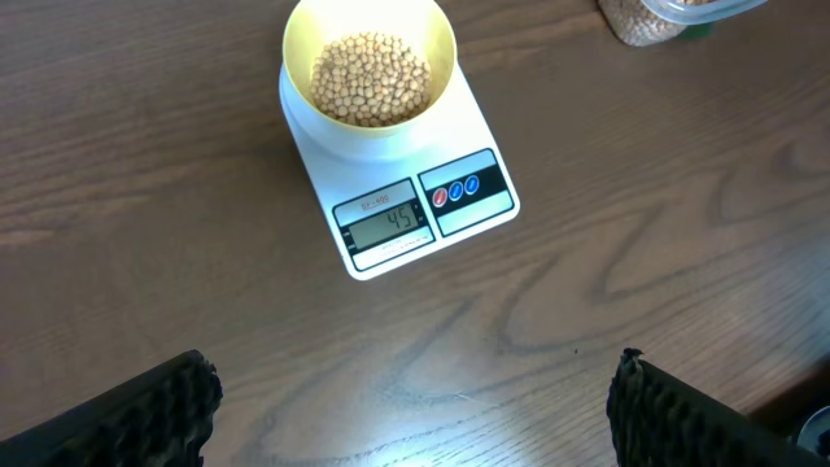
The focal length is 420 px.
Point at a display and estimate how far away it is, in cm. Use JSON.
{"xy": [396, 221], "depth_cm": 33.1}
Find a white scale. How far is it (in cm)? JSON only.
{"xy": [413, 187], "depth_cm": 33.6}
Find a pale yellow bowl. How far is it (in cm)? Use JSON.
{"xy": [402, 21], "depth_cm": 32.2}
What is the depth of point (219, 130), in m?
0.35
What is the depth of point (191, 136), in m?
0.34
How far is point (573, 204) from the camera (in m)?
0.37
